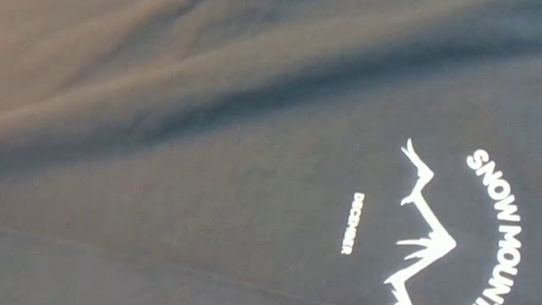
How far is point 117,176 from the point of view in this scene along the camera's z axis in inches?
14.80

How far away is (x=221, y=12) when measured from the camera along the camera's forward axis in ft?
1.31

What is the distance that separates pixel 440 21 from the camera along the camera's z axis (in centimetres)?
38.4

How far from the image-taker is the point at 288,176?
366 mm

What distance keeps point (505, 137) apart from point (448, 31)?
59 mm

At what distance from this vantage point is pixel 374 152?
1.197 feet

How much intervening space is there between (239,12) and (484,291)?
0.577ft

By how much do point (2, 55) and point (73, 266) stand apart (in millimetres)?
117

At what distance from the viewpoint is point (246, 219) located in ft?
1.18

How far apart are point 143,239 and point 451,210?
0.14 meters

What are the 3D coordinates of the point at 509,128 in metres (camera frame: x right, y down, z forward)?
(0.107, -0.011, 0.361)

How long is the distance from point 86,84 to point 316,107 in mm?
112

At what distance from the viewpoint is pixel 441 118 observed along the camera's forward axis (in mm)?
367

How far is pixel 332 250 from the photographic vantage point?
35.0 centimetres

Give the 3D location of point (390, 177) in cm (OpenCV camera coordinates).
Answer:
(5.3, 1.1, 35.9)

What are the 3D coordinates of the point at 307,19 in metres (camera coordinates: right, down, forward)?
(0.017, -0.064, 0.393)

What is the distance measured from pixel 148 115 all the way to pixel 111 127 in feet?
0.06

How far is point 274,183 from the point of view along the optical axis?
365mm
